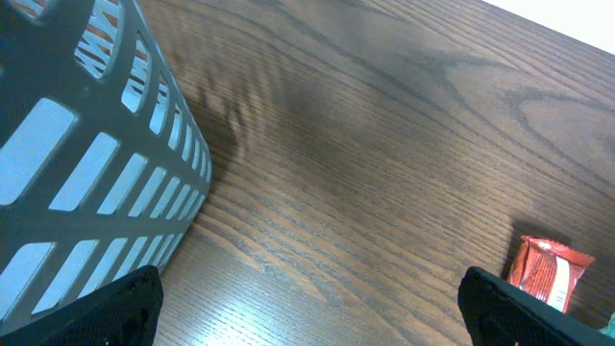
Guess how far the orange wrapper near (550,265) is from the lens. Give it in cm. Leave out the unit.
24.4
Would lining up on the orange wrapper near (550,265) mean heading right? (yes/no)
Yes.
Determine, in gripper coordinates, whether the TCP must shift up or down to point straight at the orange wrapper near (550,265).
down
